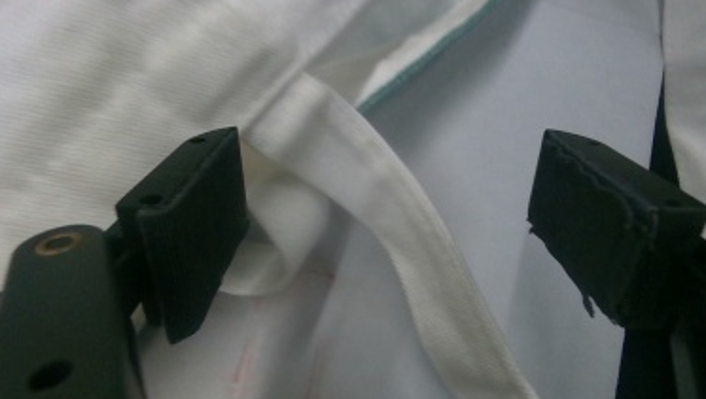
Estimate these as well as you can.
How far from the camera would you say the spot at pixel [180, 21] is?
Somewhere near 9.0 cm.
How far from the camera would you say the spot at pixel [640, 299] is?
Somewhere near 7.5 cm.
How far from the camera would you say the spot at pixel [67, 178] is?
Somewhere near 8.5 cm.
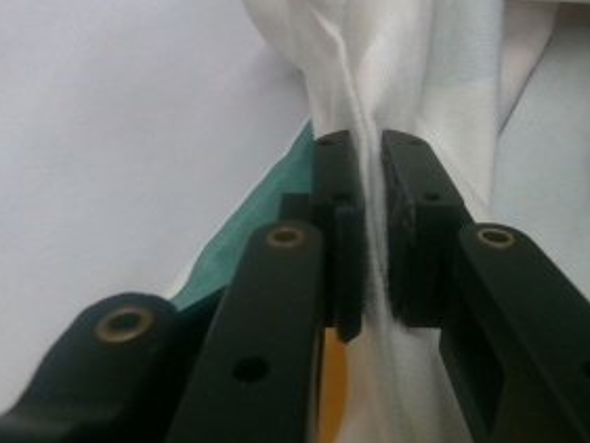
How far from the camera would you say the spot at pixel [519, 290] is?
Somewhere near 6.3 cm.
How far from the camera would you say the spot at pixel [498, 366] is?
Somewhere near 6.9 cm.
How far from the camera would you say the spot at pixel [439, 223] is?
Somewhere near 8.1 cm.
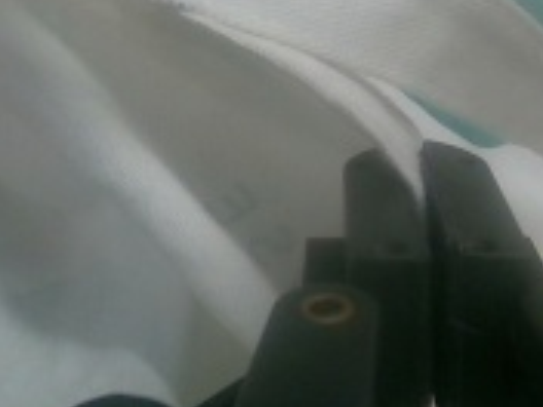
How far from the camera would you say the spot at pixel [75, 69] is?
Somewhere near 15.7 cm.
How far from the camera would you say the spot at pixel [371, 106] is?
Somewhere near 12.6 cm.
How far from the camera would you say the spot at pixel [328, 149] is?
Somewhere near 13.6 cm.
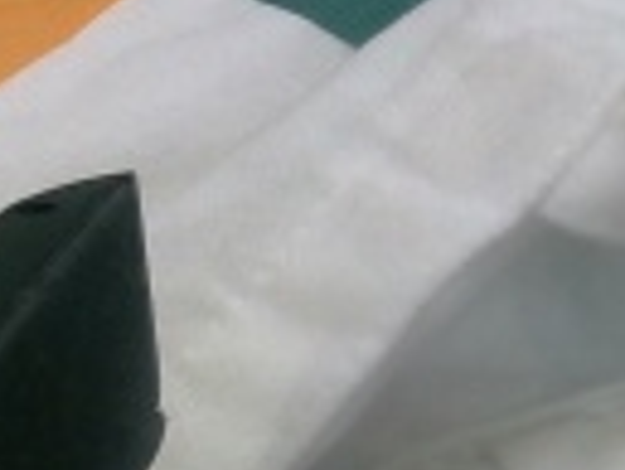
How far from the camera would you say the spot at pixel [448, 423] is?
Somewhere near 17.3 cm.
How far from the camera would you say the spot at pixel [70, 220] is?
Somewhere near 10.0 cm.
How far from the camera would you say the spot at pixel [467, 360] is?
Somewhere near 16.7 cm.
